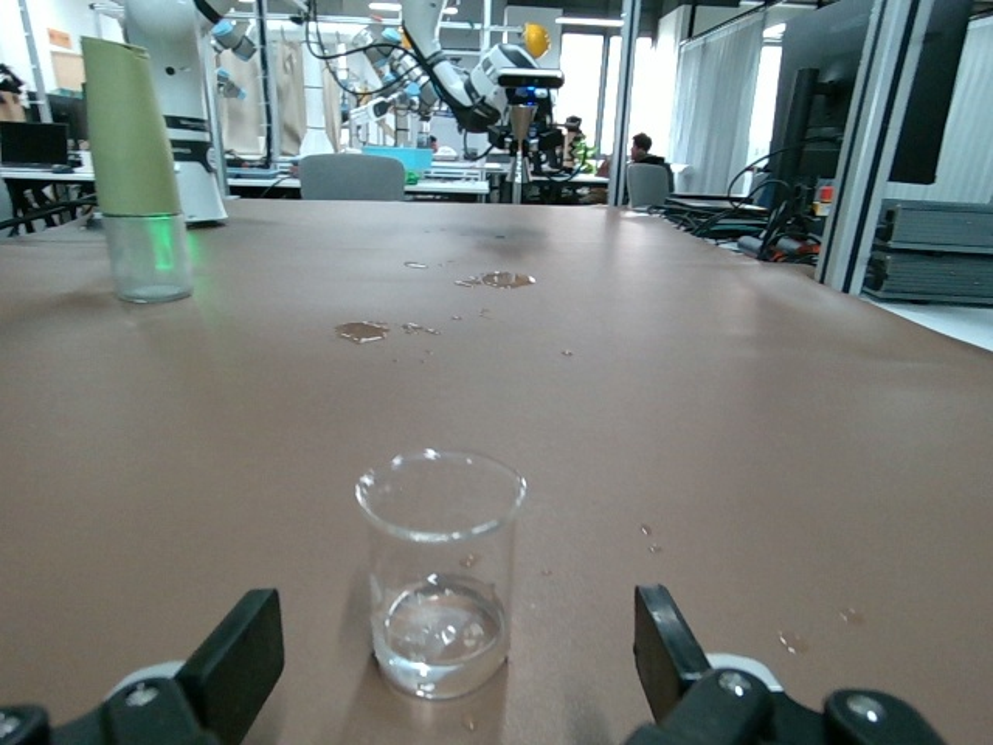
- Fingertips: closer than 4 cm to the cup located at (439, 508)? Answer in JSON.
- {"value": true}
